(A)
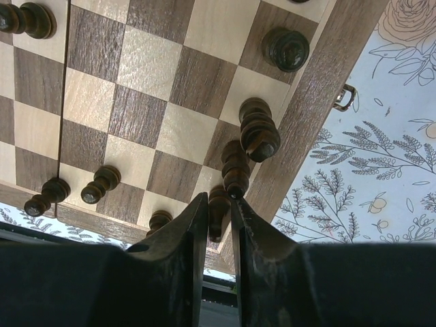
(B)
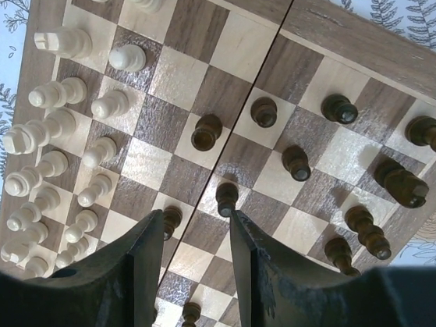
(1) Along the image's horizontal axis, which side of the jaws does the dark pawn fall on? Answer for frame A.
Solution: left
